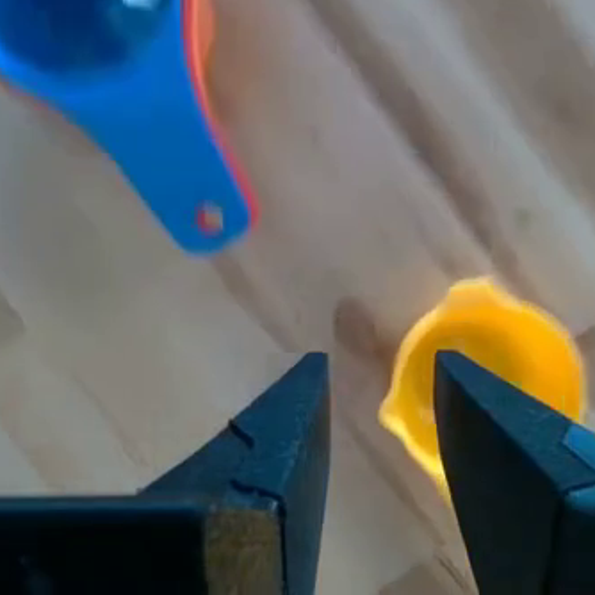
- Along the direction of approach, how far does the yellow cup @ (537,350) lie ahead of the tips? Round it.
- 11 centimetres
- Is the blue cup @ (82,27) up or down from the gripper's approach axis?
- up
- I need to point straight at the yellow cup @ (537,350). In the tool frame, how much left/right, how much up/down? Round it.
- right by 7 centimetres and down by 5 centimetres
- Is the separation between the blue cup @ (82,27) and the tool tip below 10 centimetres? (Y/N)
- N
